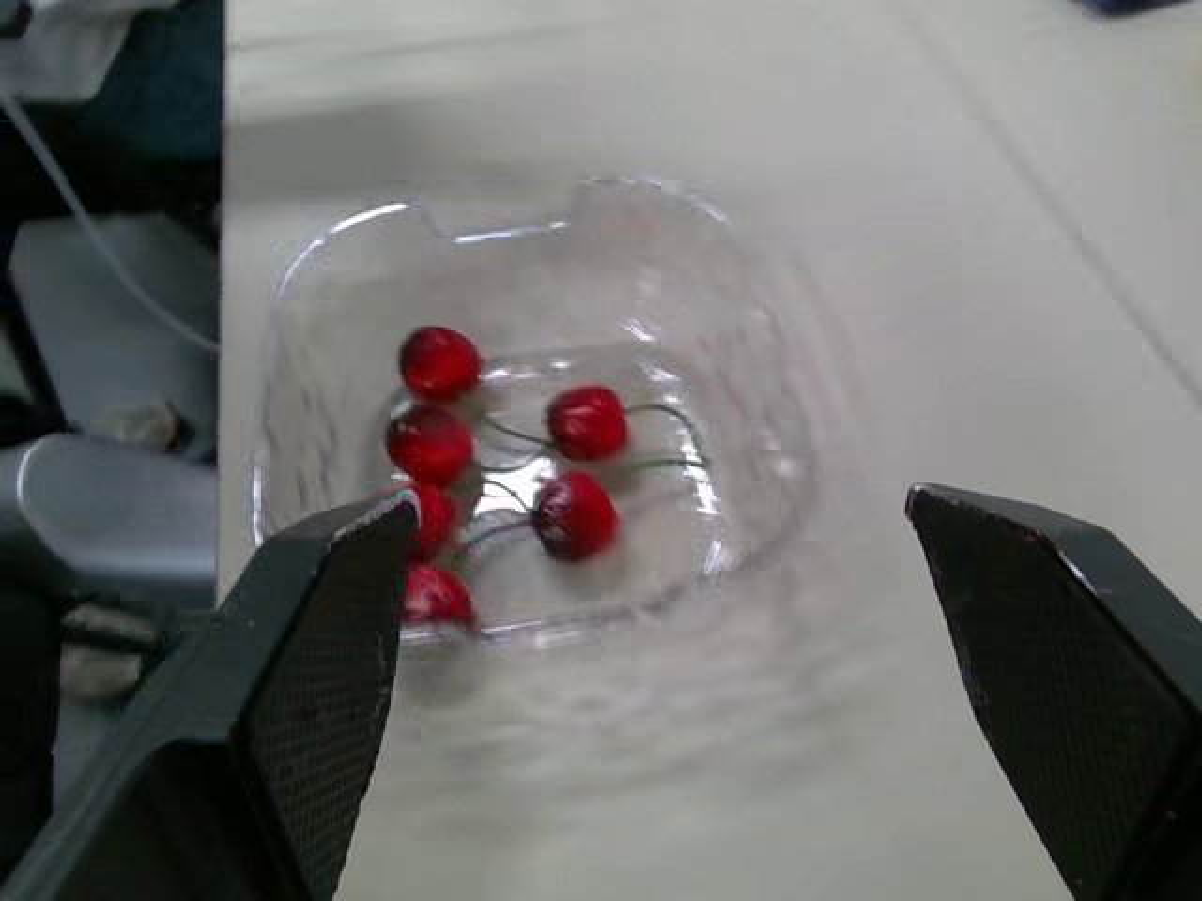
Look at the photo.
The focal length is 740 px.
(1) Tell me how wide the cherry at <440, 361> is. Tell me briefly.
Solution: Measured across, the cherry at <440, 361> comes to 3.1 cm.
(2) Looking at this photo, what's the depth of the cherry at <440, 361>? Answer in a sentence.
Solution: The distance between the camera and the cherry at <440, 361> comes out to 28.6 cm.
